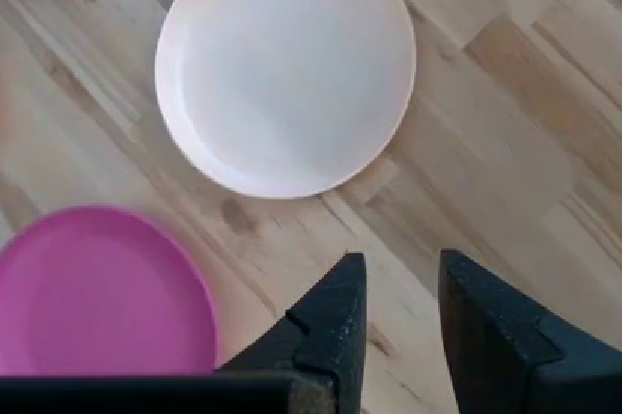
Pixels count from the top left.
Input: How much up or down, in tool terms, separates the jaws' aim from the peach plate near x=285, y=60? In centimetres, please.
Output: Go 1.8 centimeters up.
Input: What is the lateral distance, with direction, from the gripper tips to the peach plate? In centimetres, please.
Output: It comes to 6.4 centimeters left.
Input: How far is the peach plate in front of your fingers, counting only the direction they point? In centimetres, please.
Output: Around 27.2 centimeters forward.
